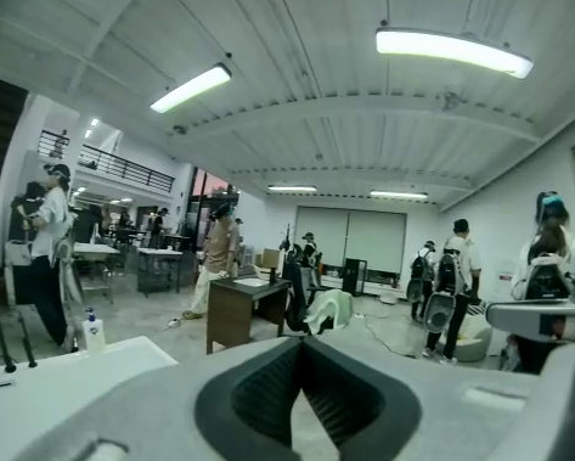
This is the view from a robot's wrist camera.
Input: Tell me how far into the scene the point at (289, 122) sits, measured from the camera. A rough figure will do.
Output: 2.4 m.
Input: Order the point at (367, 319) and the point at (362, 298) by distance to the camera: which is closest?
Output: That would be the point at (367, 319).
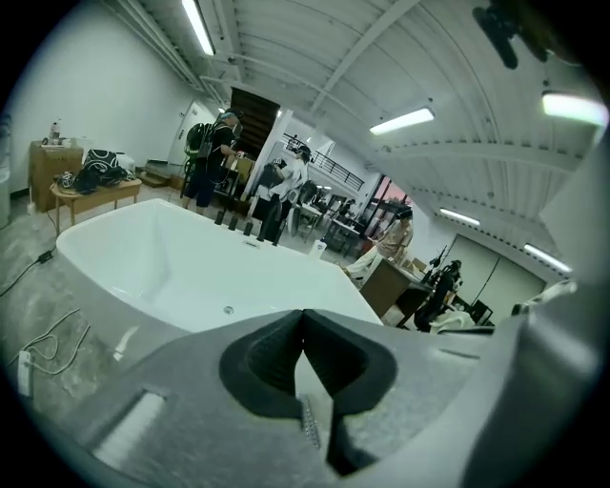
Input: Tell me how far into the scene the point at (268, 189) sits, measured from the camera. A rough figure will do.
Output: 2.5 m.
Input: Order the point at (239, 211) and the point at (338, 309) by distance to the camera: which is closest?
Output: That would be the point at (338, 309).
